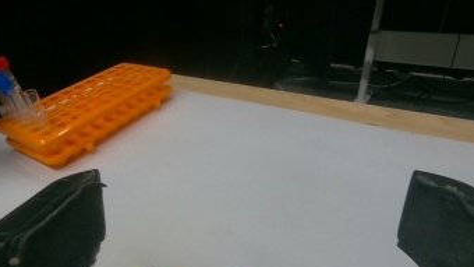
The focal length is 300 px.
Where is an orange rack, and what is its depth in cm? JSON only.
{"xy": [102, 104], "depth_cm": 42.3}
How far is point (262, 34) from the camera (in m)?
1.809
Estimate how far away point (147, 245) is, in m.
0.280
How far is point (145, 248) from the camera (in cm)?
27.8
